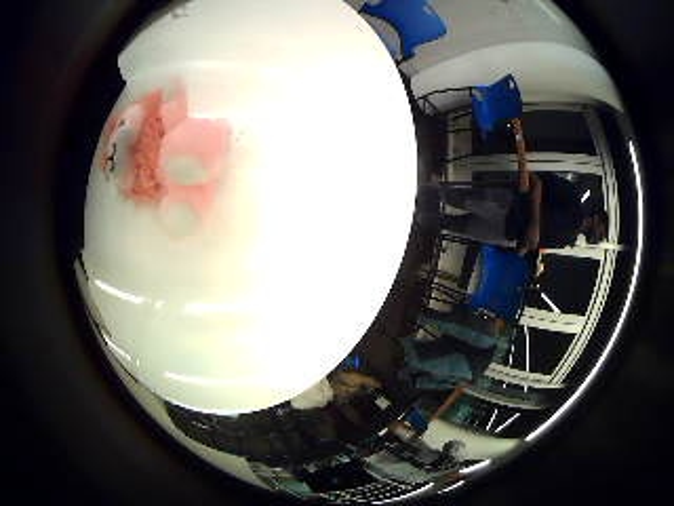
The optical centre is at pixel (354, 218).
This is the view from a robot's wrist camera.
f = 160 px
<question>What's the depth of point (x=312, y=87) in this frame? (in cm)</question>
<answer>The camera is 18.7 cm from point (x=312, y=87).</answer>
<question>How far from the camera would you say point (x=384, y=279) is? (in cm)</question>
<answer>Close to 30.2 cm.</answer>
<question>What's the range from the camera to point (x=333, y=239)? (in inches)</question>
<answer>Its depth is about 9.0 in.</answer>
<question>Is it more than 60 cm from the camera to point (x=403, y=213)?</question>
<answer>nope</answer>
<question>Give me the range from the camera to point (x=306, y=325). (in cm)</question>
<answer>The depth is 20.9 cm.</answer>
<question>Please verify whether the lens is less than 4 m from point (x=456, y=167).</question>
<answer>yep</answer>
